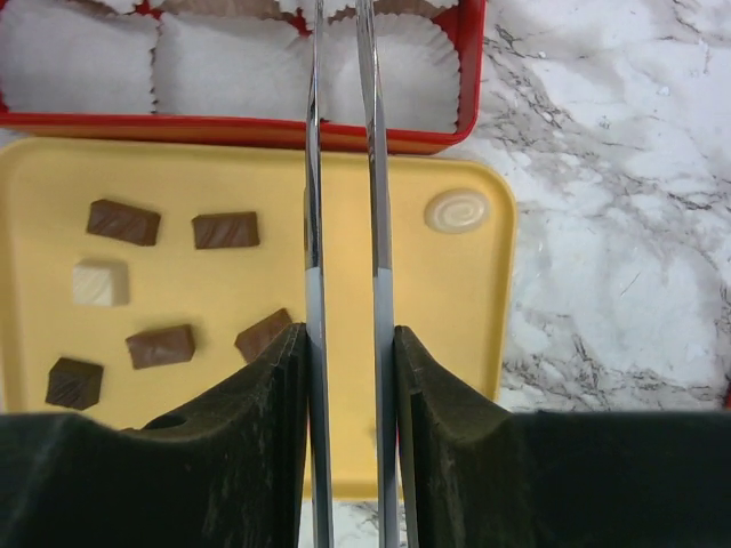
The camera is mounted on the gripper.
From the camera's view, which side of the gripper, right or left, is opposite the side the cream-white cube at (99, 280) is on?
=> right
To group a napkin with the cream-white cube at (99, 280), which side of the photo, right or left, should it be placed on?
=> left
